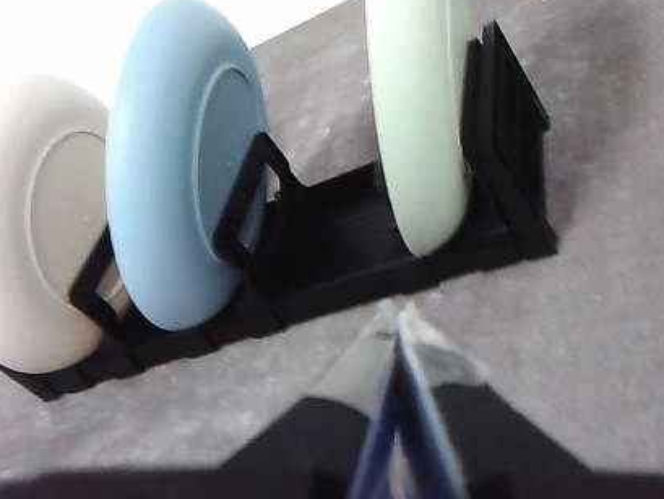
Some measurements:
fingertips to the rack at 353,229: 35cm.
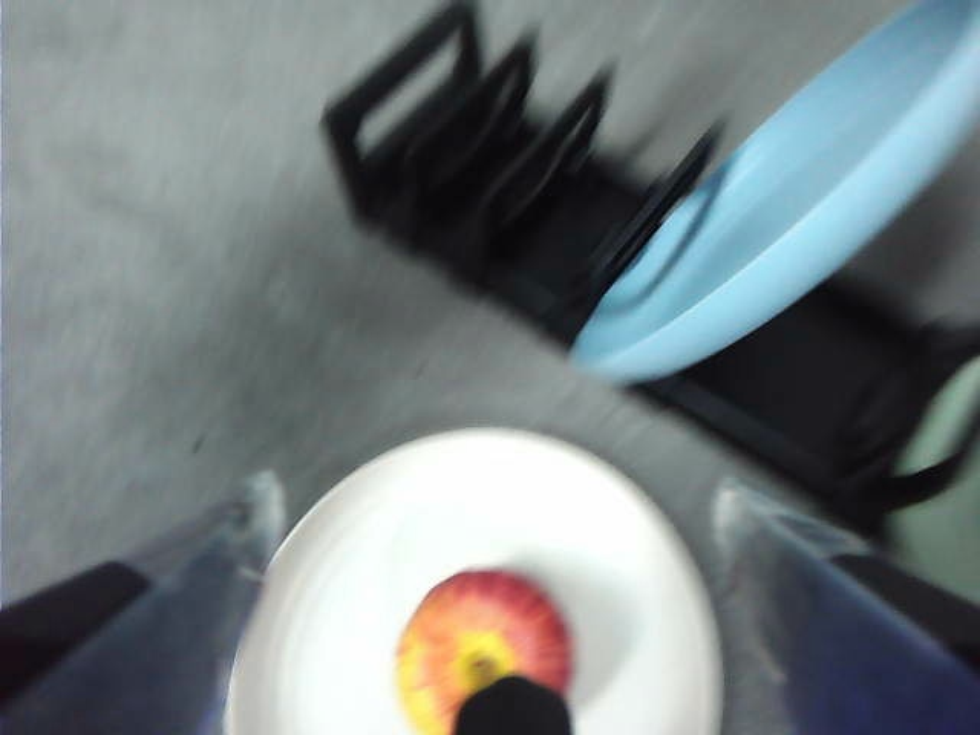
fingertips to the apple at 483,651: 14cm.
